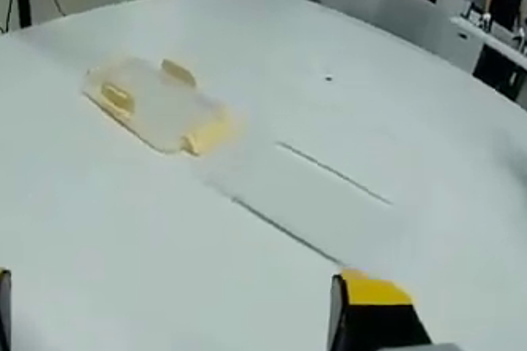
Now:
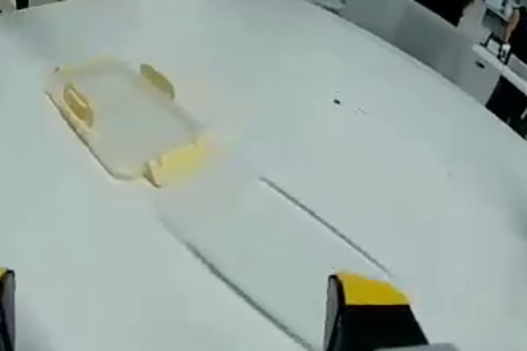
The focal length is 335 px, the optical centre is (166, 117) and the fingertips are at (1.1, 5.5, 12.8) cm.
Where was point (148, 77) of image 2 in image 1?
[169, 71]
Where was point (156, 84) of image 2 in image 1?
[177, 77]
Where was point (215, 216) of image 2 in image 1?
[248, 174]
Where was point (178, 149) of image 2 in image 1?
[208, 125]
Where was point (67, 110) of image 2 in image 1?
[107, 103]
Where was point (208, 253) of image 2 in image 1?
[251, 203]
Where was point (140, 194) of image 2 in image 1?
[182, 163]
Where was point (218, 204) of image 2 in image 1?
[249, 164]
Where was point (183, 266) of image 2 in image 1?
[229, 213]
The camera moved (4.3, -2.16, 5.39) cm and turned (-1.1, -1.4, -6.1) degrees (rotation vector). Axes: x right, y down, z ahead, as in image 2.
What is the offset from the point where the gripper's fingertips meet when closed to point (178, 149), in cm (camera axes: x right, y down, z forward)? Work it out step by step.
Match in image 1: (208, 125)
Lens distortion: small
With the camera's turn undone = (208, 125) rotated by (1.1, 1.4, 6.1) degrees = (216, 123)
Disparity in x = 216 − 178 = 38 px
Pixels from centre = 216 − 166 = 50 px
Depth = (focal length × move right − pixels from centre × move ahead) ÷ disparity = (335 × 4.3 − 50 × 5.39) ÷ 38 = (1440.5 − 269.5) ÷ 38 = 1171 ÷ 38 = 30.8 cm
Right of the camera = (x − centre x) × depth ÷ focal length = (178 − 166) × 30.8 ÷ 335 = 1.1 cm
Down from the camera = (y − centre y) × depth ÷ focal length = (149 − 117) × 30.8 ÷ 335 = 2.9 cm
From the fingertips = (right, down, depth) − fingertips = (1.1, 2.9, 30.8) − (1.1, 5.5, 12.8) = (0.0, -2.6, 18.0) cm
If I closed now, would that point be between the fingertips? no
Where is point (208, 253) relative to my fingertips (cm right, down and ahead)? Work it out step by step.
Match in image 1: (251, 203)
Lens distortion: too large to triangulate
Depth ≈ 22.9 cm
Right of the camera ≈ 3.1 cm
Down from the camera ≈ 9.9 cm
From the fingertips = (right, down, depth) − fingertips = (3.1, 9.9, 22.9) − (1.1, 5.5, 12.8) = (2.0, 4.4, 10.1) cm
If I closed now, would that point be between the fingertips? no
